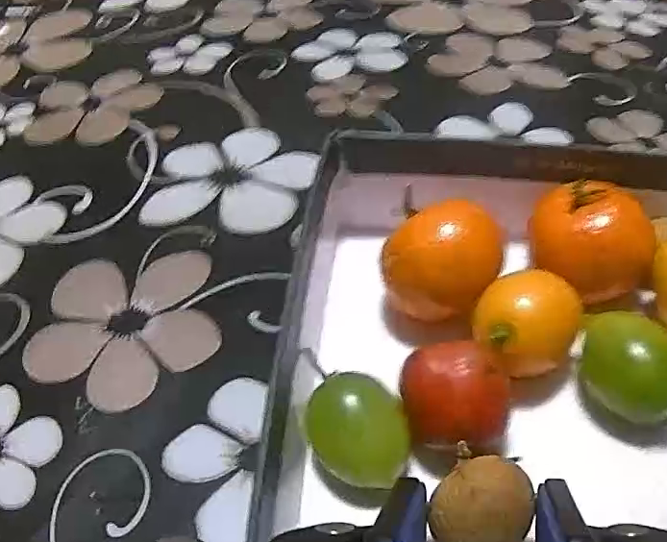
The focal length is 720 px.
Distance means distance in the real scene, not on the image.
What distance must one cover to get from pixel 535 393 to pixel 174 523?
0.369ft

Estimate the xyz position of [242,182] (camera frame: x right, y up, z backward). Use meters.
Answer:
(-0.038, 0.036, -0.293)

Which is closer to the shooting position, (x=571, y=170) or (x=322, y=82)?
(x=571, y=170)

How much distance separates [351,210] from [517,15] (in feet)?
0.75

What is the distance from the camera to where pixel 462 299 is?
0.677ft

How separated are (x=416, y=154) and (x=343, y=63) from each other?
0.14 meters

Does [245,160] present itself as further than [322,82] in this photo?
No

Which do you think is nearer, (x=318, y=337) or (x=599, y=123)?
(x=318, y=337)

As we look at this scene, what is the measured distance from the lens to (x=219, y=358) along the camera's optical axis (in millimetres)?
228

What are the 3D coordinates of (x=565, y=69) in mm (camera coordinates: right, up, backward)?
(120, 110, -361)

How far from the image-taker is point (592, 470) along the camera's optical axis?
0.19 meters

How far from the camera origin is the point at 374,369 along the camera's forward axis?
21.9cm

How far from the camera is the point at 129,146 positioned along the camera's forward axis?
315 mm

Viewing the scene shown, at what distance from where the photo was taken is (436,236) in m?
0.21

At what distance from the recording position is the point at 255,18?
1.335ft

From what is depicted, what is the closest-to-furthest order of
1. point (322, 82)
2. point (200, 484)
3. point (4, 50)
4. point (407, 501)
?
1. point (407, 501)
2. point (200, 484)
3. point (322, 82)
4. point (4, 50)

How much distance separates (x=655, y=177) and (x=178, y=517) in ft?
0.63

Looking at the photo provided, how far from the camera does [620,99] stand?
13.42 inches

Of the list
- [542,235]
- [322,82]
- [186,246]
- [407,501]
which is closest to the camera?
[407,501]

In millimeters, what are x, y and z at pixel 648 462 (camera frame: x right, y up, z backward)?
(90, -55, -188)

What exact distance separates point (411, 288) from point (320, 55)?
0.666ft

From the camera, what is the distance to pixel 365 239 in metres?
0.26

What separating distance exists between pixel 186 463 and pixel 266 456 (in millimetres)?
56
